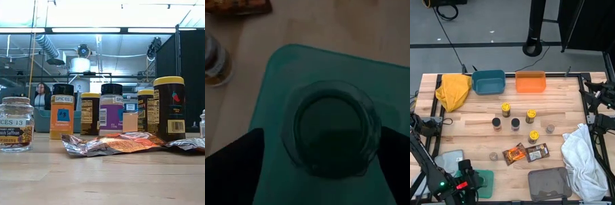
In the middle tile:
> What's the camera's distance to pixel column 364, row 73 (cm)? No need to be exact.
22 cm
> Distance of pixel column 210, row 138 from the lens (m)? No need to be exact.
0.21 m
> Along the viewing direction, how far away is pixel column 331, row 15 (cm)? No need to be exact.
24 cm
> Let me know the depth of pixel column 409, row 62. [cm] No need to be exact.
22 cm
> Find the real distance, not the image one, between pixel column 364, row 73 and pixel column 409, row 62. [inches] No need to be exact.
2 in
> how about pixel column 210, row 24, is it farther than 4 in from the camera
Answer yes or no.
yes
